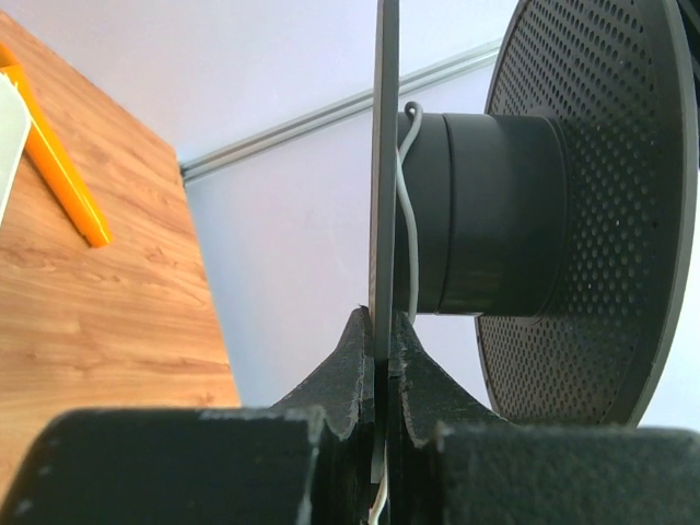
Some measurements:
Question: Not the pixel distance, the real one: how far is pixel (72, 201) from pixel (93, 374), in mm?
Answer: 198 millimeters

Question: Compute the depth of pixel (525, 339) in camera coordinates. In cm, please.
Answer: 17.1 centimeters

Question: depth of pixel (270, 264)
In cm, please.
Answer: 96.2 centimeters

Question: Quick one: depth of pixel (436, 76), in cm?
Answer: 96.1 centimeters

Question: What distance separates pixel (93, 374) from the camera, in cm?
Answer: 52.1 centimeters

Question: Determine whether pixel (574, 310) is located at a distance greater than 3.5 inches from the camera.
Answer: Yes

